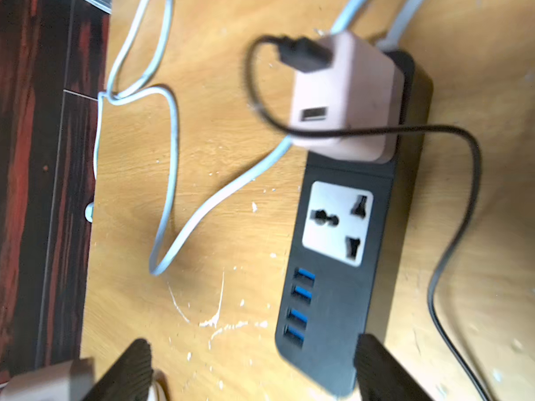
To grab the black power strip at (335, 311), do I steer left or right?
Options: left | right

right

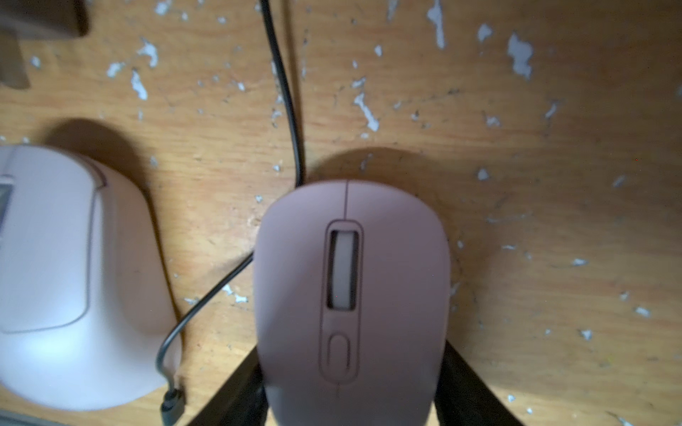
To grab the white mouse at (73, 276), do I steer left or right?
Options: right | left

left

